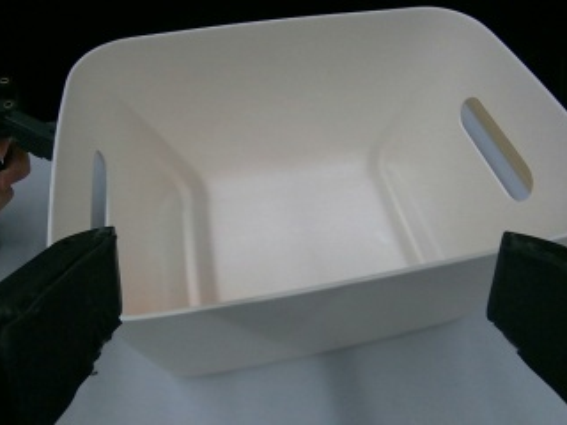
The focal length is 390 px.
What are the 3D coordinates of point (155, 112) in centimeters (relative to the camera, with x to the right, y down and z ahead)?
(-9.3, -7.3, 27.5)

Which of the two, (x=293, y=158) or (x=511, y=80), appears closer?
(x=511, y=80)

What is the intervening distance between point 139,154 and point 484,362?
0.29 m

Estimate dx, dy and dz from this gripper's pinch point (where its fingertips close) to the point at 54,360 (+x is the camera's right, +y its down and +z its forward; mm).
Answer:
(-41, 18, -52)

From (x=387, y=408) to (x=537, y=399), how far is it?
10.5 cm

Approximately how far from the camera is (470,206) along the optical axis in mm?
289

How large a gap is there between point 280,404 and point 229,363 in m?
0.05

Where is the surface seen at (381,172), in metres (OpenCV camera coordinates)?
(0.092, -0.038, 0.368)

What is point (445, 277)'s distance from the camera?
176mm

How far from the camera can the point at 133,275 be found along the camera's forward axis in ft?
0.82

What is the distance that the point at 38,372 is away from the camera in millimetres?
57

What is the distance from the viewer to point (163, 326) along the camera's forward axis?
150 mm

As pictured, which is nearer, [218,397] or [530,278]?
[530,278]

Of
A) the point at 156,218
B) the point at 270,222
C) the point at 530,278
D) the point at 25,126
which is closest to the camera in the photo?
the point at 530,278

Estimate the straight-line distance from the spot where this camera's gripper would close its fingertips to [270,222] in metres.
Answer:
0.23

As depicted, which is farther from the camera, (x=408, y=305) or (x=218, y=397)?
(x=218, y=397)

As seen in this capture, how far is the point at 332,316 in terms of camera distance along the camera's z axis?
0.19 meters

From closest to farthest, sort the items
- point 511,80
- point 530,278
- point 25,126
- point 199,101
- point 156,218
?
point 530,278
point 25,126
point 511,80
point 199,101
point 156,218

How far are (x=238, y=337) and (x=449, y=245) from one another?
20.5cm

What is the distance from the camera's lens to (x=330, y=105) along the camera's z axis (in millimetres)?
317

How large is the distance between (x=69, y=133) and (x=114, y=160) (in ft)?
0.18

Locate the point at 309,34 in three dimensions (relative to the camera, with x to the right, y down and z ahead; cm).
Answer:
(1.7, -12.0, 26.1)

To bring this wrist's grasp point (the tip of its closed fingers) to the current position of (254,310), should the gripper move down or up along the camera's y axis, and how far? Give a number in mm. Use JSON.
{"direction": "down", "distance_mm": 33}

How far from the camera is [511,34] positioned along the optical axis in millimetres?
1127

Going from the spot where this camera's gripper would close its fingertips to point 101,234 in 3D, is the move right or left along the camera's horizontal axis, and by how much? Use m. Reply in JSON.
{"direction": "left", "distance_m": 0.041}

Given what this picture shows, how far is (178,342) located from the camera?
0.576ft

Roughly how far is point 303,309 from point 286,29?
0.18 m
